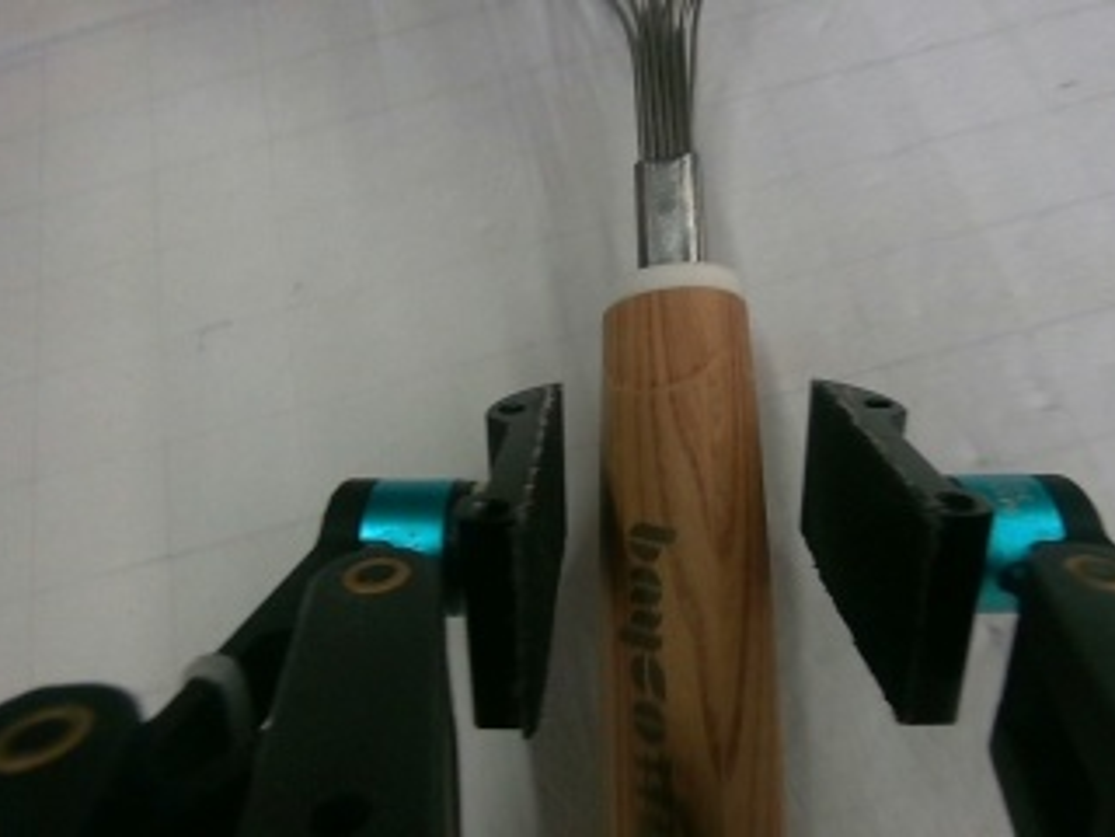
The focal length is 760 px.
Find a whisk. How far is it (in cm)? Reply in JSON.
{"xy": [688, 612], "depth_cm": 9.0}
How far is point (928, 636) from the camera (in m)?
0.069
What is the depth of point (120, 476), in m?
0.127
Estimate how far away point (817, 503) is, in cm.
9.2
